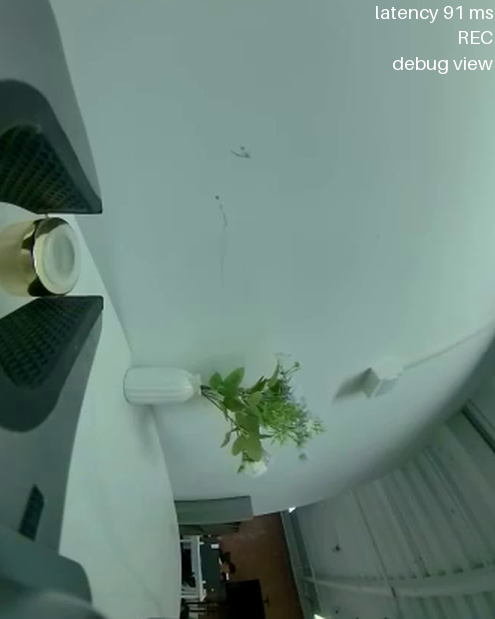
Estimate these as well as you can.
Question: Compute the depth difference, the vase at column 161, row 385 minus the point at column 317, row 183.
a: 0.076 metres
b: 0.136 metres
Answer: a

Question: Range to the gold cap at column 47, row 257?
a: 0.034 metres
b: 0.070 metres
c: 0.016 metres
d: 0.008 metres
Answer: b

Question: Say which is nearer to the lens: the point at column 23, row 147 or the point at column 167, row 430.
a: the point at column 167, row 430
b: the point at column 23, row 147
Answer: b

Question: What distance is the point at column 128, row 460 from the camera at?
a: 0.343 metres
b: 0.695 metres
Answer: a

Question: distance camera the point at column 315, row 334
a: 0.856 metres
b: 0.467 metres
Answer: b

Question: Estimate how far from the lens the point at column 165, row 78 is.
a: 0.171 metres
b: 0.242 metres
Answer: a

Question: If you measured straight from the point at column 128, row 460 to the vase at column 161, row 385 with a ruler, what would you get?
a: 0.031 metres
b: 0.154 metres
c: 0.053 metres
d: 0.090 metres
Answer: b

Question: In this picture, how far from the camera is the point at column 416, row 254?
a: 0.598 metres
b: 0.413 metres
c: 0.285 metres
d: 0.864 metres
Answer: b

